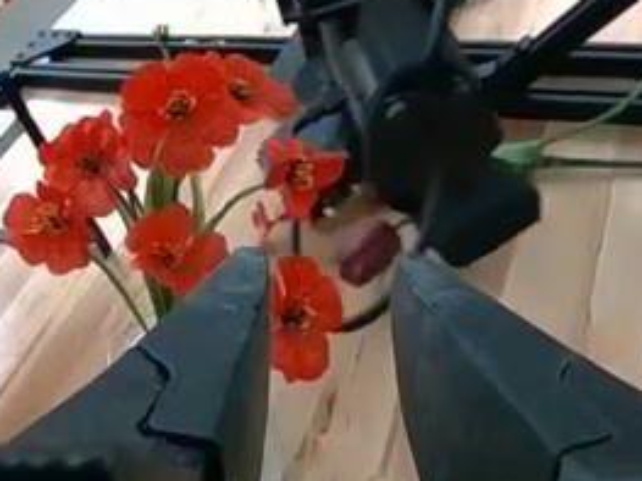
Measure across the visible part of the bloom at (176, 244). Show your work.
True size ≈ 2.2 cm
Edge pixels: (152, 275), (194, 223)
Apparent size = √((194 - 152)² + (275 - 223)²) = 67 px
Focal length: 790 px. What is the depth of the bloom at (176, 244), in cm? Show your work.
Depth = focal length × true size / apparent size = 790 × 2.2 / 67 = 25.9 cm
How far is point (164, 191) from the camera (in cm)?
28.6
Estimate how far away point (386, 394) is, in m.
0.469
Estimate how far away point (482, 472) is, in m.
0.074
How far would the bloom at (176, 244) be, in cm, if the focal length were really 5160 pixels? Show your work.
Depth = focal length × true size / apparent size = 5160 × 2.2 / 67 = 169.4 cm
